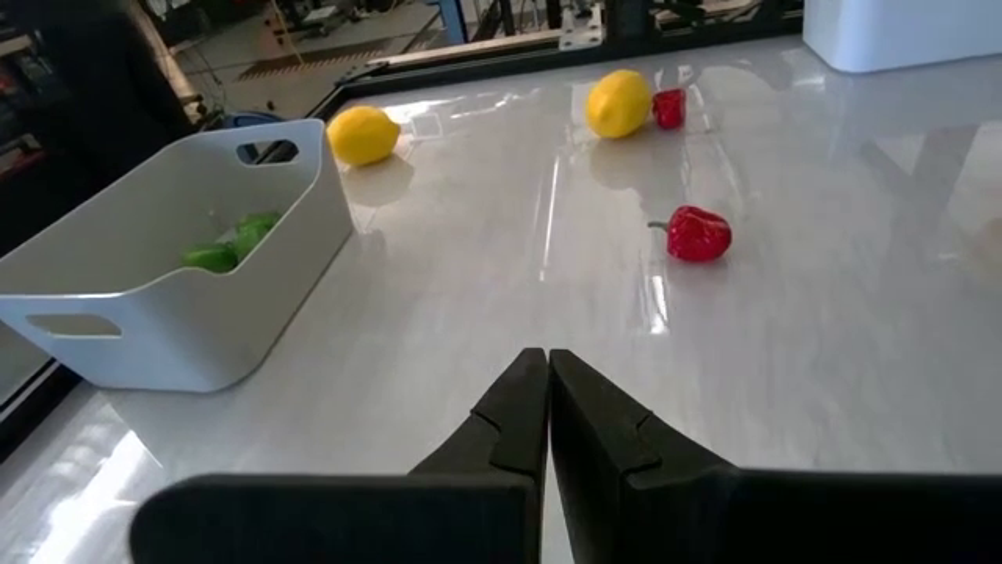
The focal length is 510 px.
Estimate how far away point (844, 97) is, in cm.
40.6
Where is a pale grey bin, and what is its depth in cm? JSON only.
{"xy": [154, 326], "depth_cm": 24.4}
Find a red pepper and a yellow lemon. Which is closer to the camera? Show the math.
Red pepper: at (697, 227), depth ≈ 28.0 cm
Yellow lemon: at (617, 108), depth ≈ 40.0 cm
Comparison: 28.0 < 40.0
Answer: red pepper
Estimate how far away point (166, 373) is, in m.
0.274
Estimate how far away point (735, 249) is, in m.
0.293
